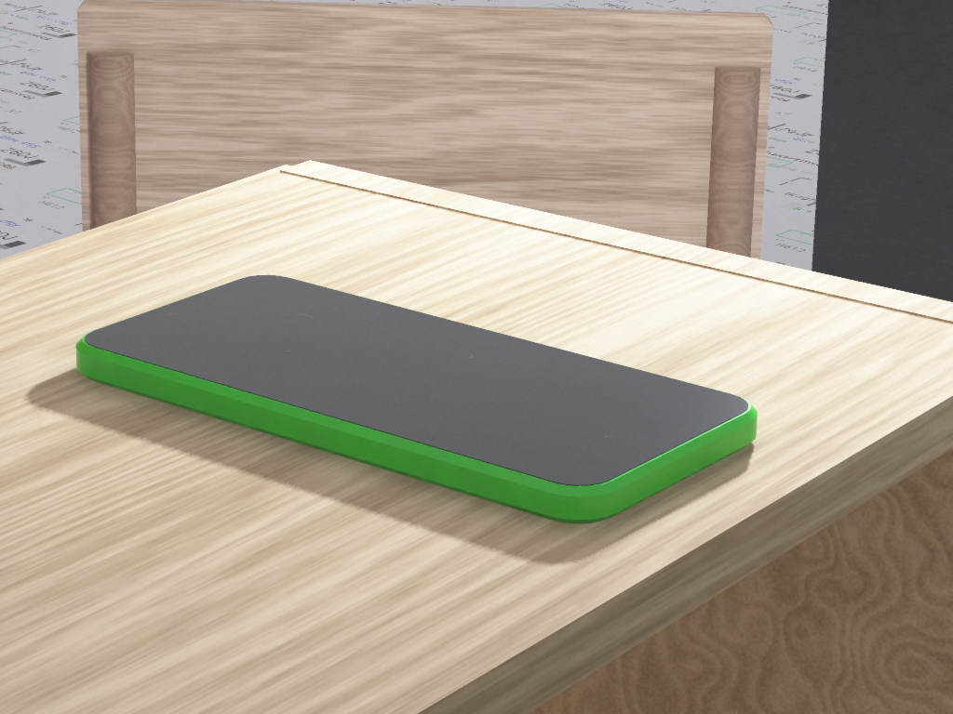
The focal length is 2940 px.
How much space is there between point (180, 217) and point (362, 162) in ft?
3.347

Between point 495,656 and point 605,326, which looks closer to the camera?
point 495,656

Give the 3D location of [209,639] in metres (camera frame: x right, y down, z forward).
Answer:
(-0.049, 0.051, 0.535)

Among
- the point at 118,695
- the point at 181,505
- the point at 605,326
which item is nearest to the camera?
the point at 118,695

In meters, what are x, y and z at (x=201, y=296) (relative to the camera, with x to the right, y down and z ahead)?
(-0.065, -0.014, 0.696)

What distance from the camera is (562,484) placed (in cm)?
58.9

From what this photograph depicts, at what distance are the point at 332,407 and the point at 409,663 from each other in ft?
0.362

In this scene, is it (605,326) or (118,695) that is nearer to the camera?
(118,695)

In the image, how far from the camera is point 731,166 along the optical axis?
70.36 inches

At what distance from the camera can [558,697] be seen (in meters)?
0.819

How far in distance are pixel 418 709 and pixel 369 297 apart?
0.746 ft

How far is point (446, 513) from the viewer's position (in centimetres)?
59.4

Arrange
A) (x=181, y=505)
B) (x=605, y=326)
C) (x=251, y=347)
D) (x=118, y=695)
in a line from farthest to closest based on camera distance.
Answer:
(x=605, y=326) → (x=251, y=347) → (x=181, y=505) → (x=118, y=695)

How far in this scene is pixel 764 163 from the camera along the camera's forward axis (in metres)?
1.799

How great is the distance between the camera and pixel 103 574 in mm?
562

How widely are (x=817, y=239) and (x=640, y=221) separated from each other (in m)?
2.172

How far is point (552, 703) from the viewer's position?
82.1cm

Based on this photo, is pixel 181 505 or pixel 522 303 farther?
pixel 522 303

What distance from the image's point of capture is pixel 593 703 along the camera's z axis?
81.3 cm

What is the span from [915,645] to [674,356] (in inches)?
4.49

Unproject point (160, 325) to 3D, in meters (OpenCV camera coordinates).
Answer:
(-0.073, -0.007, 0.675)

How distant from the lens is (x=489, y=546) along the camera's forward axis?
0.579m
